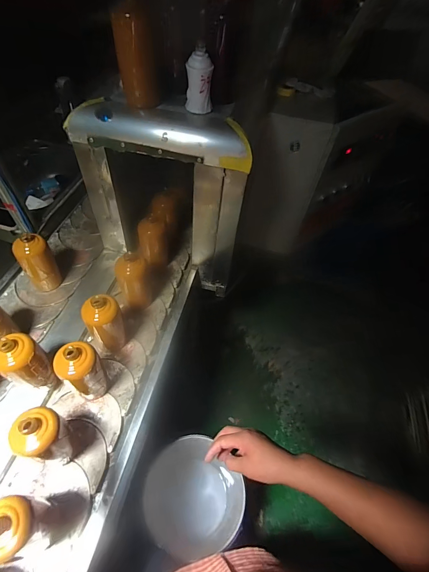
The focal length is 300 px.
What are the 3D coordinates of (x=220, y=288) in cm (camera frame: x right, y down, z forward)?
(2.0, 0.9, 100.9)

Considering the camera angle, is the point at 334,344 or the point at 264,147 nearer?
the point at 264,147

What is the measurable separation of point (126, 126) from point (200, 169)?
189 millimetres

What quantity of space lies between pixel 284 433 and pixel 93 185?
1.300 m

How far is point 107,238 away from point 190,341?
82.3cm

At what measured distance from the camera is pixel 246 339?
1583 mm

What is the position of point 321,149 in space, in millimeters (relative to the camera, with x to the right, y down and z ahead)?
(308, -393, 863)

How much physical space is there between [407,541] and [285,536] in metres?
0.985

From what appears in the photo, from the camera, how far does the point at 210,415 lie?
60.45 inches

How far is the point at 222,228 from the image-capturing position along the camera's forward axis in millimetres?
821

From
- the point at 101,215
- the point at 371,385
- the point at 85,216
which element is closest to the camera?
the point at 101,215

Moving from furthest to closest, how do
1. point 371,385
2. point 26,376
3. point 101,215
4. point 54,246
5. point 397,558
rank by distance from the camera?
point 371,385
point 54,246
point 101,215
point 26,376
point 397,558

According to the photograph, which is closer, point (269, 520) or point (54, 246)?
point (54, 246)

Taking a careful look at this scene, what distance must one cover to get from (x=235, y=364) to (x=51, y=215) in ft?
3.579

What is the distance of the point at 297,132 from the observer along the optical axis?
2.776ft

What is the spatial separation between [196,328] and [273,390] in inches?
19.63

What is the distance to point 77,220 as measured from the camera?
1077mm

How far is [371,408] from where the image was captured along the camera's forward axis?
1.546 meters

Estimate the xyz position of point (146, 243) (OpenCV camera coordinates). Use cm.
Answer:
(-20.1, -12.5, 88.0)

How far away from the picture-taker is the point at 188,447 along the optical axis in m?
1.169

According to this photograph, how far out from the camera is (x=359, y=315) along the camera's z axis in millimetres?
1649

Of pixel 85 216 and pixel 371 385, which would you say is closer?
pixel 85 216

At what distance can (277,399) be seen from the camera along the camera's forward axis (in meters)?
1.450
